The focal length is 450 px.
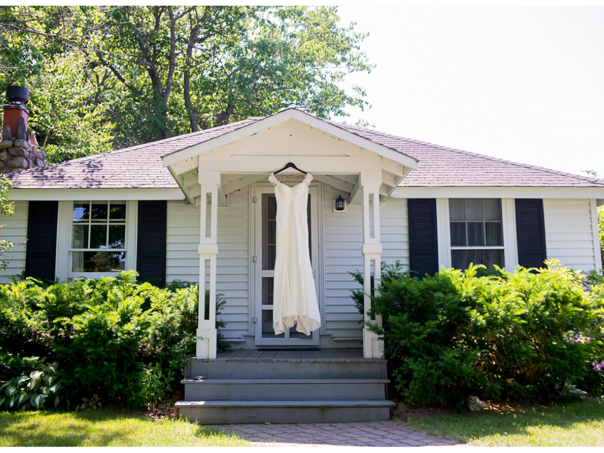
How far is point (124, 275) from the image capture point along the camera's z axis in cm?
593

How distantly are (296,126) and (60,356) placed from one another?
12.7 ft

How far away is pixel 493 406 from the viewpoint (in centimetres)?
513

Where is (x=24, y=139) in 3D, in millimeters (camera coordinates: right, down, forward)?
(-5313, -1661, 8550)

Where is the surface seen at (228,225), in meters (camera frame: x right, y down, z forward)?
(-1.16, -0.02, 7.12)

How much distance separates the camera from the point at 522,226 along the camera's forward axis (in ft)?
24.4

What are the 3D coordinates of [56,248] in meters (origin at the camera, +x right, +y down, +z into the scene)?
(-3.94, 0.36, 7.18)

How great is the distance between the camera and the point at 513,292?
516cm

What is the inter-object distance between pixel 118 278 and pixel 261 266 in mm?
2184

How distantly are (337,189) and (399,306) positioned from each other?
2.56 metres

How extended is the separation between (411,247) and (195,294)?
11.6 ft

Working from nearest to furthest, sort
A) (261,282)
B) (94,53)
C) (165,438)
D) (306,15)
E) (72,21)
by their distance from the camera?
1. (165,438)
2. (261,282)
3. (72,21)
4. (94,53)
5. (306,15)

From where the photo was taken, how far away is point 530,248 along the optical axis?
740 cm

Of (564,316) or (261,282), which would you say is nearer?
(564,316)

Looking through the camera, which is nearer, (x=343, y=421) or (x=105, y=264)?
(x=343, y=421)

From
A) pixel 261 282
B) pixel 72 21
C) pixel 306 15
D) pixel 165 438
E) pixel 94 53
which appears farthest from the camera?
pixel 306 15

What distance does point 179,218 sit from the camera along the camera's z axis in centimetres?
733

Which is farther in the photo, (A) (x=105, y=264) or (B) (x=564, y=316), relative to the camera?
(A) (x=105, y=264)

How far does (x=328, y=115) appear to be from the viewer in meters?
18.6

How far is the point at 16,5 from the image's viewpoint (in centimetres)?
1169

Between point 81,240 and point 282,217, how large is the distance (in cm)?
386

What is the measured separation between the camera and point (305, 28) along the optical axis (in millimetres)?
19755

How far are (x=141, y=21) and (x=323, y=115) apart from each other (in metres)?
7.99
